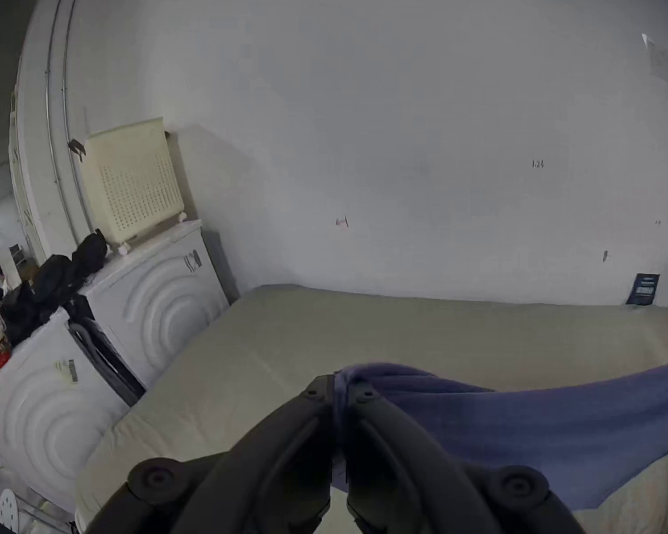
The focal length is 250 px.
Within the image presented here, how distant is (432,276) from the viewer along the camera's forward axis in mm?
848

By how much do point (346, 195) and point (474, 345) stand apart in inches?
24.17

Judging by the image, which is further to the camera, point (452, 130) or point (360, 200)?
point (360, 200)

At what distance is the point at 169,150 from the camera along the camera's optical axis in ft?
3.266

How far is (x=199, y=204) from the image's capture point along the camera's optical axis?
1088 millimetres

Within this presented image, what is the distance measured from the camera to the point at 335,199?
0.843 meters

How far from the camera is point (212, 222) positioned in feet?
3.642

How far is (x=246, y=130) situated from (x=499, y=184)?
87.9 centimetres

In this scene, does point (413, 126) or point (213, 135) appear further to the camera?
point (213, 135)

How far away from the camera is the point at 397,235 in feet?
2.715

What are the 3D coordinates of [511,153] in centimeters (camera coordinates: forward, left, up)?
(56.7, -50.7, 33.2)

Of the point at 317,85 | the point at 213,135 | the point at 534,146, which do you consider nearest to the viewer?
the point at 534,146

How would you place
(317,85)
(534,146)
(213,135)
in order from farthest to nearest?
1. (213,135)
2. (317,85)
3. (534,146)

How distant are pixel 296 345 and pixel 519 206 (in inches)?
31.71

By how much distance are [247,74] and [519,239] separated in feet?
3.582

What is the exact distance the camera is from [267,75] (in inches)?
27.23

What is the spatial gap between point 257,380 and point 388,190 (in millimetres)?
680

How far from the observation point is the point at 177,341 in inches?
33.80

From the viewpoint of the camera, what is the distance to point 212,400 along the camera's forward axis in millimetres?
563

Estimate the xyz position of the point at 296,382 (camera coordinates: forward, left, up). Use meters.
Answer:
(0.597, 0.096, -0.295)

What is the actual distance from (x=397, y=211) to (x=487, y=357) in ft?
1.692

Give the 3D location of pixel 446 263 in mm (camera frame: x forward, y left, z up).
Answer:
(807, -380, 14)

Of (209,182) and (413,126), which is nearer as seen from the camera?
(413,126)
